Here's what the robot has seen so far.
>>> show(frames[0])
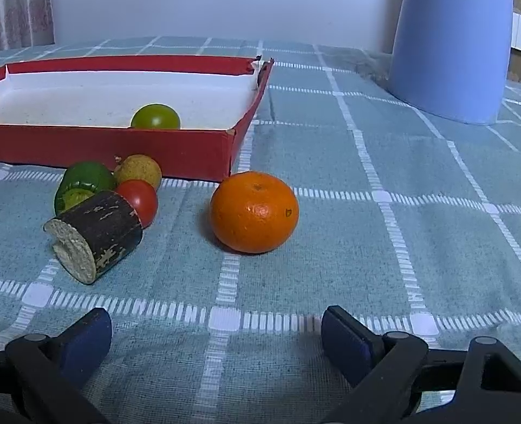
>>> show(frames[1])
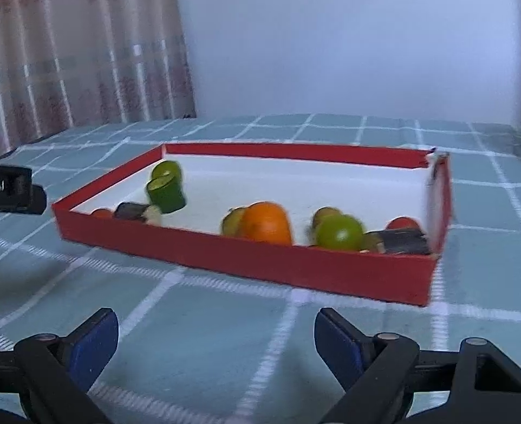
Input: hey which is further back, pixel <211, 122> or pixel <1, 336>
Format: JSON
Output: {"estimate": "pixel <211, 122>"}
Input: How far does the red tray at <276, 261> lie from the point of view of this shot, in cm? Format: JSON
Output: {"estimate_cm": 24.5}
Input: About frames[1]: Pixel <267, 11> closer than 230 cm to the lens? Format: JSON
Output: {"estimate": true}
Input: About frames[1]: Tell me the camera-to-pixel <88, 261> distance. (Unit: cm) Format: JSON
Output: {"estimate_cm": 29.8}
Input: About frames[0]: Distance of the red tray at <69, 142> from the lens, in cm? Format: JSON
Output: {"estimate_cm": 23.9}
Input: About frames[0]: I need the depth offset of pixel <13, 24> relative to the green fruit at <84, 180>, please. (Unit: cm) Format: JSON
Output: {"estimate_cm": 90.2}
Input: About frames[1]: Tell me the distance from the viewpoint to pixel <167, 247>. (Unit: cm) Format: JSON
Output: {"estimate_cm": 27.9}
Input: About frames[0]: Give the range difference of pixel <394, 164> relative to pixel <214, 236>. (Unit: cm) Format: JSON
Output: {"estimate_cm": 8.3}
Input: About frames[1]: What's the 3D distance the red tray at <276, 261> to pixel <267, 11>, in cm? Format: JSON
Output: {"estimate_cm": 110.6}
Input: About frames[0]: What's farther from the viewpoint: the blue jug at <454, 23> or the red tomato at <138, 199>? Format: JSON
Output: {"estimate": "blue jug"}
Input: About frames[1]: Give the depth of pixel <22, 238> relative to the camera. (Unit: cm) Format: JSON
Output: {"estimate_cm": 34.5}
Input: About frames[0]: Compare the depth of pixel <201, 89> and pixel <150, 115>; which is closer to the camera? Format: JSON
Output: {"estimate": "pixel <150, 115>"}
